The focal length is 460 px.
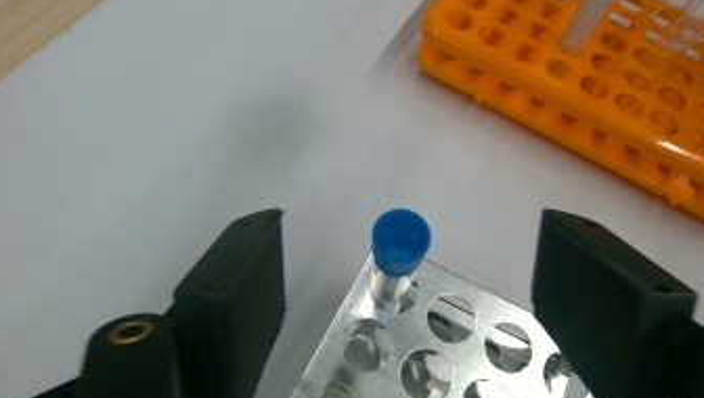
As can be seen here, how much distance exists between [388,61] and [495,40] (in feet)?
0.24

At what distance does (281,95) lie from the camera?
302 mm

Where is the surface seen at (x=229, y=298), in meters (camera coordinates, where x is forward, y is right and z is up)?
(0.068, -0.018, -0.015)

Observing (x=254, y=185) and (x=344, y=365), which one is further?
(x=254, y=185)

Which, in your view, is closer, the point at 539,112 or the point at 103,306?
the point at 103,306

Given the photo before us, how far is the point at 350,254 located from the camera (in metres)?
0.26

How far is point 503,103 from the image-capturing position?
0.29m

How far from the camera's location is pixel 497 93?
291 mm

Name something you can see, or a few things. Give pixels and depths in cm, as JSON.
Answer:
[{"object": "racked capped tube", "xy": [399, 260], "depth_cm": 12.3}]

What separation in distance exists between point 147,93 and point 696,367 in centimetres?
30.6

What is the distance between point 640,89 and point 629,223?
0.274 ft

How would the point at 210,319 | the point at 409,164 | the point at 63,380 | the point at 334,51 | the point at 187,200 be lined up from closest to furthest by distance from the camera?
1. the point at 210,319
2. the point at 63,380
3. the point at 187,200
4. the point at 409,164
5. the point at 334,51

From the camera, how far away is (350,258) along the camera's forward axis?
0.25 m

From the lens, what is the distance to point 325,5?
343 mm

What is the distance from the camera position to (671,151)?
0.819 ft

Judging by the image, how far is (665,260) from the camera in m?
0.27

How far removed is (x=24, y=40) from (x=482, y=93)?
0.32 metres

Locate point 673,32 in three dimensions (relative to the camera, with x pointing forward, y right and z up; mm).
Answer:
(230, 167, 86)
